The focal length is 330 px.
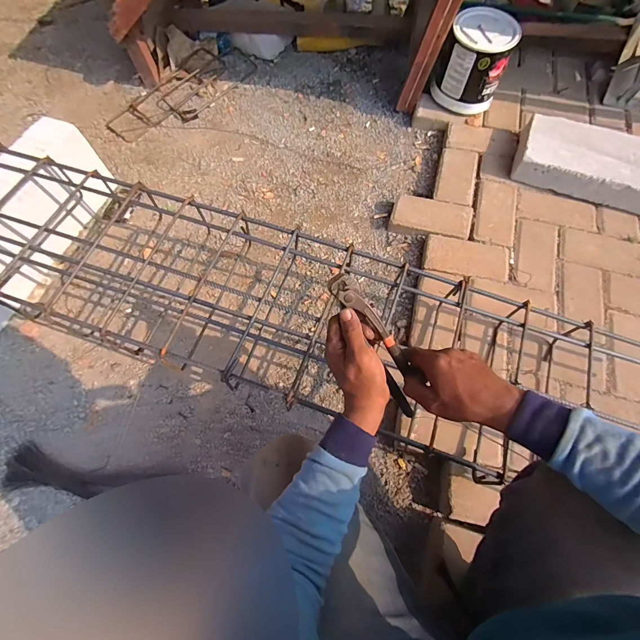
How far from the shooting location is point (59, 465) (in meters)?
0.697

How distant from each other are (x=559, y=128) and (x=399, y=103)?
1.517 ft

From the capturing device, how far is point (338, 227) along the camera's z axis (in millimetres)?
929

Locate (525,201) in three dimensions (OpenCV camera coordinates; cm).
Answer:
(55.9, -32.2, 88.7)

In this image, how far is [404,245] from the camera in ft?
2.923

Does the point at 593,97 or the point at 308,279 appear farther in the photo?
the point at 593,97

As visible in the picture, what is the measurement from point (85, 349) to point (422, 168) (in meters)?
1.056

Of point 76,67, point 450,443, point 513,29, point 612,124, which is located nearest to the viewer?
point 450,443

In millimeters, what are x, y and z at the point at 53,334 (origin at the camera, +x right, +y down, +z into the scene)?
(-668, 37, 819)

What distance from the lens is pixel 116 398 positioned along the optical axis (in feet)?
2.480

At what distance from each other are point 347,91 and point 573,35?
748mm

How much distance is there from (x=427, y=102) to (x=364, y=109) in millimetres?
203

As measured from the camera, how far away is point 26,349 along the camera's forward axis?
0.798 metres

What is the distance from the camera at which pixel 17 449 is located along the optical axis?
70.4cm

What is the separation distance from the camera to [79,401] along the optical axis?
0.754 metres

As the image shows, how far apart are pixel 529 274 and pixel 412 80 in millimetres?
674

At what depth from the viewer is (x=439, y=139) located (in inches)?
40.20

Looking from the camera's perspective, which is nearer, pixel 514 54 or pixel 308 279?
pixel 308 279

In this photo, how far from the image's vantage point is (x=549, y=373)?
726 millimetres

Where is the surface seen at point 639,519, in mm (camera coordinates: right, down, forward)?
(278, 174, 285)

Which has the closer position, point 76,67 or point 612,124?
point 612,124

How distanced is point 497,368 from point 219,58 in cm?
137.0

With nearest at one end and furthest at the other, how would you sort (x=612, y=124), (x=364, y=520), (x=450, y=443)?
1. (x=364, y=520)
2. (x=450, y=443)
3. (x=612, y=124)
